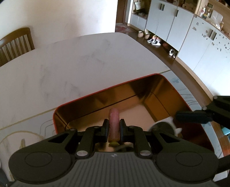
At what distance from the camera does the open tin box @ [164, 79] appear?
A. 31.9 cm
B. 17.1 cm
B

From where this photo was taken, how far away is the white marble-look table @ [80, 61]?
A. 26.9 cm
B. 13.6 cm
A

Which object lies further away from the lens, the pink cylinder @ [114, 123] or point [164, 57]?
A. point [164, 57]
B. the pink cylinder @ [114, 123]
A

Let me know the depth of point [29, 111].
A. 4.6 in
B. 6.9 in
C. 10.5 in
B

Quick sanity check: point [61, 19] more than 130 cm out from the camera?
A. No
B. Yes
A

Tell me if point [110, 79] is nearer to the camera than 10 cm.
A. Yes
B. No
B

